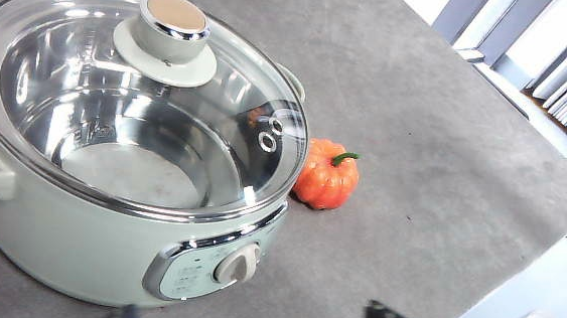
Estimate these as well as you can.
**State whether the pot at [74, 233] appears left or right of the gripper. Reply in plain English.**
My answer: left.

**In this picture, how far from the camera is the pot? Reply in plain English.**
The camera is 11.2 in from the pot.

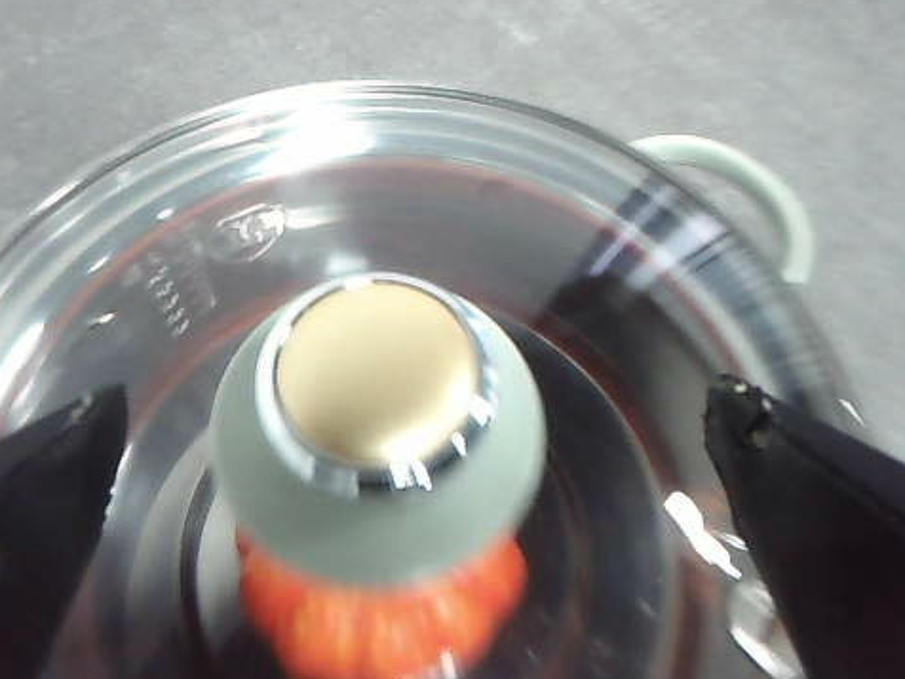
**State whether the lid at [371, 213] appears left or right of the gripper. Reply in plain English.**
My answer: left.

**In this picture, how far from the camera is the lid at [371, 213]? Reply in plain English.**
The camera is 11.1 in from the lid at [371, 213].

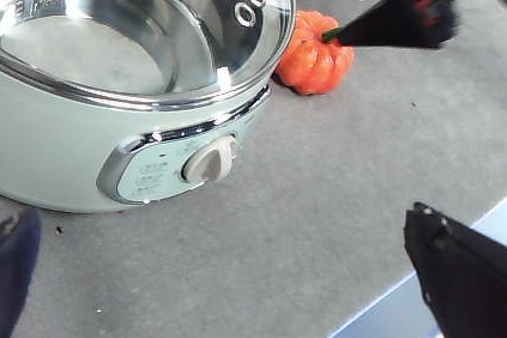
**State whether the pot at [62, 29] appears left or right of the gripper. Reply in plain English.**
My answer: left.

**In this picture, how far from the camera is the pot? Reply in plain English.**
The camera is 17.6 in from the pot.

